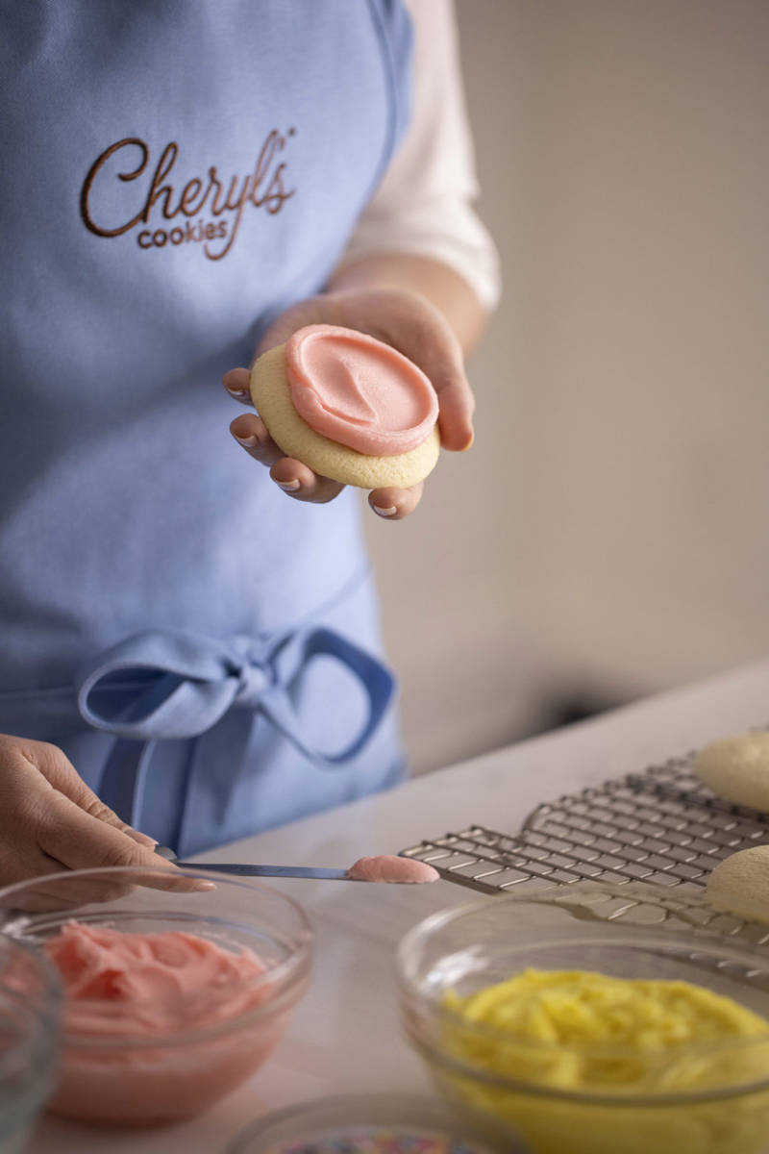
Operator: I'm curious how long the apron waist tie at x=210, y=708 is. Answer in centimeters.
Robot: 16.1 cm
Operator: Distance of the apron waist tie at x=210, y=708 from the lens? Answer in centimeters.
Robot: 96.4 cm
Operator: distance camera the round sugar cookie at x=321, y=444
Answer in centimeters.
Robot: 85.6 cm
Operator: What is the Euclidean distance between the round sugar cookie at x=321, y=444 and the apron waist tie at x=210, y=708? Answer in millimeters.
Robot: 180 mm
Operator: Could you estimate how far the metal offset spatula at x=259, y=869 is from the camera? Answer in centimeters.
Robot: 79.0 cm
